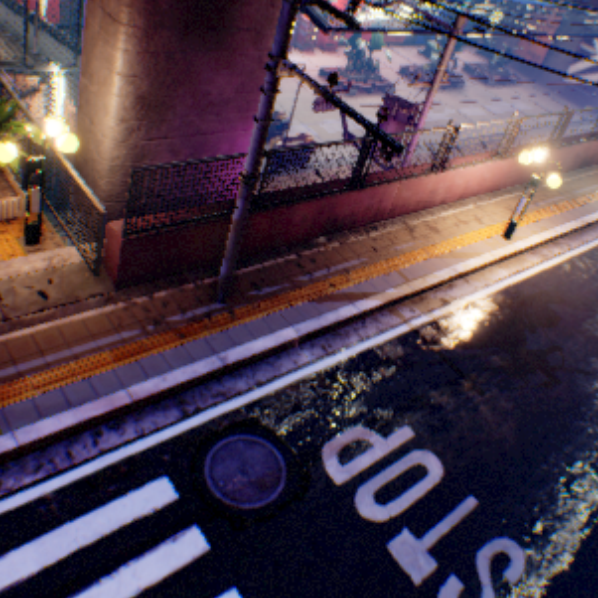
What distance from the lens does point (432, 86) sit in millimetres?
15087

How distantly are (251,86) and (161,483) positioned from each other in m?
6.64

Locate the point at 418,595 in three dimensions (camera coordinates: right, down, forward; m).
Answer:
(1.44, 3.37, 7.93)

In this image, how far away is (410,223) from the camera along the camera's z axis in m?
13.8

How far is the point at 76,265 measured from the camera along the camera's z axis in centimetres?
1007

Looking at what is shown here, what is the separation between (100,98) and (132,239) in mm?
2491

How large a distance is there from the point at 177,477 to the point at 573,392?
6.91m

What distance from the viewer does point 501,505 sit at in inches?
358

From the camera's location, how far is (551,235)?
14960mm

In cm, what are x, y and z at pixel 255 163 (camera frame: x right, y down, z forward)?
(-59, -193, 882)

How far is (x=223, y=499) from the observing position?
8285 mm

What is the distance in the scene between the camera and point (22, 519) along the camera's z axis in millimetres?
7619

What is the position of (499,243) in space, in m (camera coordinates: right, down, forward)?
(4.59, -1.30, 14.07)

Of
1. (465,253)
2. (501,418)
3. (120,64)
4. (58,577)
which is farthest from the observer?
(465,253)

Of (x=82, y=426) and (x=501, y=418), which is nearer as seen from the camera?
(x=82, y=426)

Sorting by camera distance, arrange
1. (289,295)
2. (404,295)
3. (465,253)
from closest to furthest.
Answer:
(289,295) < (404,295) < (465,253)

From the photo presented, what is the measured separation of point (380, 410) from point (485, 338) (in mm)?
3031

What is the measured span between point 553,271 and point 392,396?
247 inches

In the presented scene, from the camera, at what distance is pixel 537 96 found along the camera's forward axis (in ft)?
143

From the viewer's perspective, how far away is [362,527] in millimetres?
8412

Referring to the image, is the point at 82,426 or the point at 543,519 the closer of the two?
the point at 82,426

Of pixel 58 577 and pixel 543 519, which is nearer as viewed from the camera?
pixel 58 577

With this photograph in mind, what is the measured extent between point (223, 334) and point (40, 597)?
4.01 m
